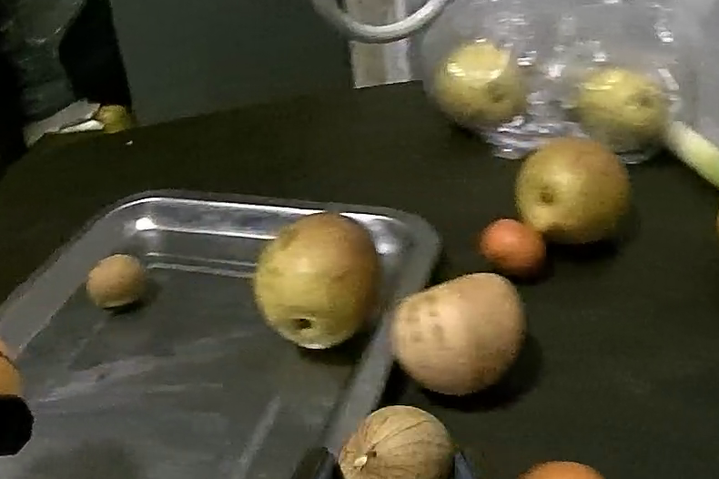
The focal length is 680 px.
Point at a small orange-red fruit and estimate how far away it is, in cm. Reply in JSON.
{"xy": [514, 249], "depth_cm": 30.9}
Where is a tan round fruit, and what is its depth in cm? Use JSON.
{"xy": [396, 463], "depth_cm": 14.4}
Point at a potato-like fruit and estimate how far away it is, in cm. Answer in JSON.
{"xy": [457, 332], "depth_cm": 23.8}
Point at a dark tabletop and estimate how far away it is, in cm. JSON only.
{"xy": [705, 403], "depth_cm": 25.4}
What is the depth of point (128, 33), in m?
1.023
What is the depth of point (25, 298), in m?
0.315
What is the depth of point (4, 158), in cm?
143.1
